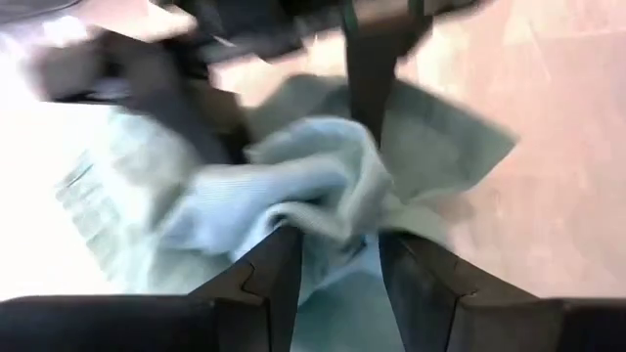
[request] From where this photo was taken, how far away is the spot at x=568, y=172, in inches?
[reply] around 5.9 inches
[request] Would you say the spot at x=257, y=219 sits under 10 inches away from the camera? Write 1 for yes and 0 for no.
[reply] 1
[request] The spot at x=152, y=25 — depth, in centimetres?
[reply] around 29.9 centimetres
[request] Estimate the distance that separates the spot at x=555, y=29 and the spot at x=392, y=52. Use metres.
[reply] around 0.156 metres
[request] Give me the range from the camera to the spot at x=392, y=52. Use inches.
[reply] around 4.3 inches
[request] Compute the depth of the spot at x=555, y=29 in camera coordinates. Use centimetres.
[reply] around 19.3 centimetres
